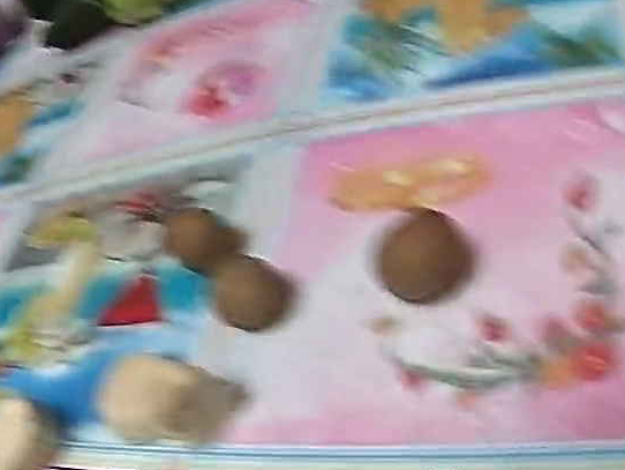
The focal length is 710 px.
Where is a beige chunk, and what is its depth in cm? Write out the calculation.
Location: (152, 397)
Endpoints: (98, 387), (229, 419)
Size in the image = √((229 − 98)² + (419 − 387)²) = 135 px
Actual size ≈ 4.0 cm
Depth = focal length × actual size / size in the image = 710 × 4.0 / 135 = 21.0 cm
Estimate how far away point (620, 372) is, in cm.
15.5
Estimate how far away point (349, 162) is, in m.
0.245
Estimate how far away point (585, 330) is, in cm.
16.6
